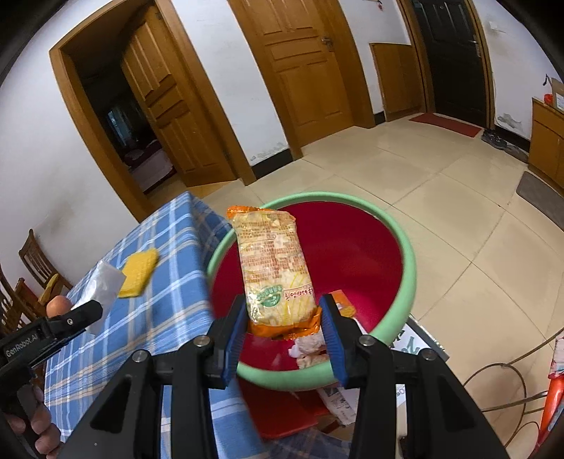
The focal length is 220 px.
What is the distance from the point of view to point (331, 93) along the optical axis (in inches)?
64.91

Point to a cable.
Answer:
(501, 364)

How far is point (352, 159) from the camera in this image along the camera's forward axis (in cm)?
142.5

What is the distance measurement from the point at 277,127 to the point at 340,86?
889mm

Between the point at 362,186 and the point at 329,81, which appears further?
the point at 329,81

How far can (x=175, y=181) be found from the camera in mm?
2624

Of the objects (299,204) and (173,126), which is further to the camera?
(173,126)

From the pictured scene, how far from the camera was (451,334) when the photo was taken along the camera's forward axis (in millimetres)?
489

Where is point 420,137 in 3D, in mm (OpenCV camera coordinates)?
(1175, -923, 1404)

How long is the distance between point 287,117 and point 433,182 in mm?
1143

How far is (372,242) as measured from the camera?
0.266 m

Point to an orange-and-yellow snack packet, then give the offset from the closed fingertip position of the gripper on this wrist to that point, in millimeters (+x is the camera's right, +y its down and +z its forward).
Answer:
(274, 272), offset (-6, -21, -4)

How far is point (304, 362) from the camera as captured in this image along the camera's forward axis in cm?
33.9

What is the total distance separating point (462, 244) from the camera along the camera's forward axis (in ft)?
2.223

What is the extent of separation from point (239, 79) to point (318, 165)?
871mm

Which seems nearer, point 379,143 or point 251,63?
point 251,63

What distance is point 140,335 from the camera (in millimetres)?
192

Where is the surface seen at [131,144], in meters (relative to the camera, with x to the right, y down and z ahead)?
(-2.689, -1.785, 2.847)

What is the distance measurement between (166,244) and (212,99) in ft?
4.406
